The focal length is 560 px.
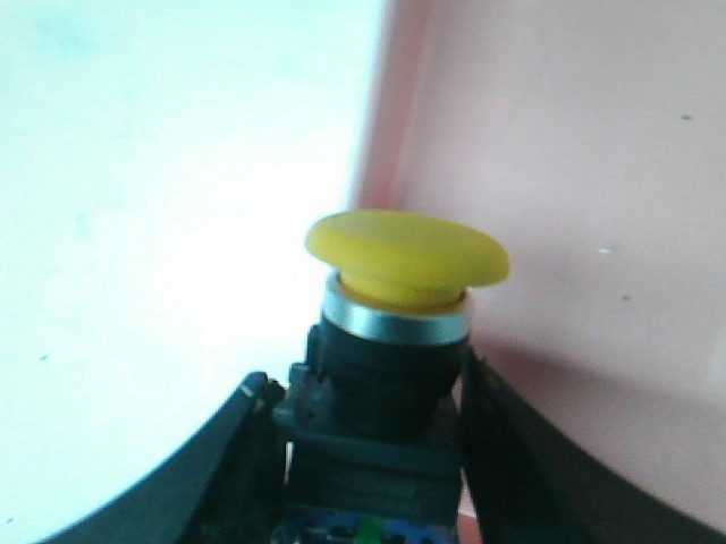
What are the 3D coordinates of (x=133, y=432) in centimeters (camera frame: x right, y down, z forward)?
(-12.3, 9.4, 30.5)

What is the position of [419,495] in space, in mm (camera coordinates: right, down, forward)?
(11, 43, 101)

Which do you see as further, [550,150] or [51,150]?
[51,150]

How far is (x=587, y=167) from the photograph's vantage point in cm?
27.9

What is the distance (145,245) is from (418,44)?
177 mm

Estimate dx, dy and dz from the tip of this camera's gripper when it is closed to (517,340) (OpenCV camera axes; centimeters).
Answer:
(7.8, 1.0, 16.9)

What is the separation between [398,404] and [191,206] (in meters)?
0.23

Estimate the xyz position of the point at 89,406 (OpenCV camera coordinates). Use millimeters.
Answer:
(-147, 80, 306)

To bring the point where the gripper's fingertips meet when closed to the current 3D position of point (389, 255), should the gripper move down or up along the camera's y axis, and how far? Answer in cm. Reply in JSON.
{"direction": "up", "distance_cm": 3.3}

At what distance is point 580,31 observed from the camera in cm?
27.6

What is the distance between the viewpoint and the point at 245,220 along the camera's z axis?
0.30 m

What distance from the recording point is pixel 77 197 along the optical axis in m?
0.30

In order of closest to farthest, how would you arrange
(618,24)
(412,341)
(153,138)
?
(412,341) < (618,24) < (153,138)

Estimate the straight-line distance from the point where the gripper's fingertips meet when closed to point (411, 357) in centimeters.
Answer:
2.4

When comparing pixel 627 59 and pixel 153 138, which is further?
pixel 153 138

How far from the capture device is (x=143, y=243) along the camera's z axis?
301 mm

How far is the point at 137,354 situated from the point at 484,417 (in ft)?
0.81

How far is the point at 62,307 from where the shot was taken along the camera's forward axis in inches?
12.03

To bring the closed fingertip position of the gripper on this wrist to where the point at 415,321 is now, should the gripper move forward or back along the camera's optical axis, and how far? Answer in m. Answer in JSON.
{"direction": "back", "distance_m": 0.019}

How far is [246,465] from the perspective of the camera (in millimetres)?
78

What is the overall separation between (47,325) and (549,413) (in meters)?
0.27

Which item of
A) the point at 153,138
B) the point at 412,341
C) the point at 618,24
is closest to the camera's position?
the point at 412,341

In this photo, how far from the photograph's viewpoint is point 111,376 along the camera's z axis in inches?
12.00

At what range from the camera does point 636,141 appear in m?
0.28

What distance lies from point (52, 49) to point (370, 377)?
29.4 centimetres

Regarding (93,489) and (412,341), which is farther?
(93,489)

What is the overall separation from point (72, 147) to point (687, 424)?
1.147 feet
